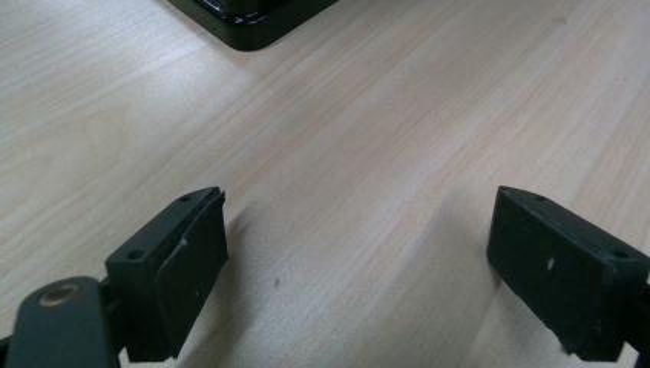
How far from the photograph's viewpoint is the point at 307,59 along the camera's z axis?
144 mm

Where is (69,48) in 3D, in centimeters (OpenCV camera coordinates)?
(-11.2, -6.0, 14.5)

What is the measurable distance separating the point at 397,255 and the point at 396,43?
97 mm

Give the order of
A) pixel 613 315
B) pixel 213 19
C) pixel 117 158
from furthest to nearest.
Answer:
pixel 213 19 → pixel 117 158 → pixel 613 315

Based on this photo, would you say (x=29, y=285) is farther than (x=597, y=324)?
Yes

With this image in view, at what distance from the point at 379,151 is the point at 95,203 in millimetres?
99

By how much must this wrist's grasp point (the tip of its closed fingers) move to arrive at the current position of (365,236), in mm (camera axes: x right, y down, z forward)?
(3, 9, -7)

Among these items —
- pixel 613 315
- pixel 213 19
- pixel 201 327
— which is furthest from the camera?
pixel 213 19

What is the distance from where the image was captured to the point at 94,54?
0.144m

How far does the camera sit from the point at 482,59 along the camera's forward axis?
0.145 meters

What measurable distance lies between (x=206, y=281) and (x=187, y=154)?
0.192 feet

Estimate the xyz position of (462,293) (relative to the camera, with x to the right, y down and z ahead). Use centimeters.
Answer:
(4.1, 3.3, 9.9)

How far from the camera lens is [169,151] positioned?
121 millimetres

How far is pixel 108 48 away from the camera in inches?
5.73

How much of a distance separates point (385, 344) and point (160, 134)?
10.6 cm

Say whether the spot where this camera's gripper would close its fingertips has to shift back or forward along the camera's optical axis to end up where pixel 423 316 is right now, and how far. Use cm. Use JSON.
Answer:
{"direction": "back", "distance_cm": 1.8}

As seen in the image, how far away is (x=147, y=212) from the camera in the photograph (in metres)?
0.110

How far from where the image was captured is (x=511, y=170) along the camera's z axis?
11.9cm

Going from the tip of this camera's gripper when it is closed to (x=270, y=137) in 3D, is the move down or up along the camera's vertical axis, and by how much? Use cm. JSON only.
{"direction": "up", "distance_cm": 2.5}

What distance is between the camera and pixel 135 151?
0.121 metres

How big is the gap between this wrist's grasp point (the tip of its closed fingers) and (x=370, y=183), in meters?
0.010

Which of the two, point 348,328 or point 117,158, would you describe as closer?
point 348,328

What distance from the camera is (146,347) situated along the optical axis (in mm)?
62

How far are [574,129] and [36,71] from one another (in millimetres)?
219

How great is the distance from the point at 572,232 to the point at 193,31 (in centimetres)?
16.0

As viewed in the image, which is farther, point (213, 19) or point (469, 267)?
point (213, 19)

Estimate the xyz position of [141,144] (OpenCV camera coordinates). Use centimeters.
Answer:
(-6.8, -1.5, 12.2)
